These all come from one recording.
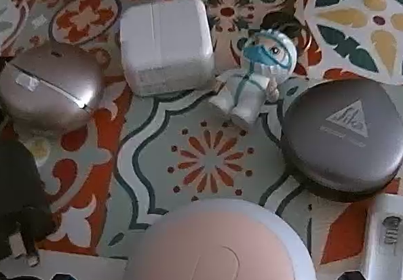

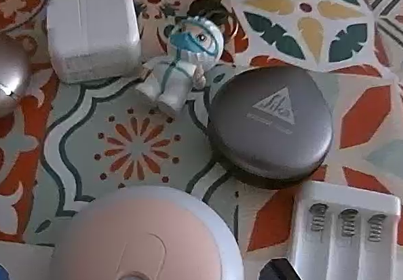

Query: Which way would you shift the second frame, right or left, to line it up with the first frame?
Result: right
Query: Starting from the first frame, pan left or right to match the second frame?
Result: right
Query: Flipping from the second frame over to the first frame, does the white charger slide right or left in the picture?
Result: right
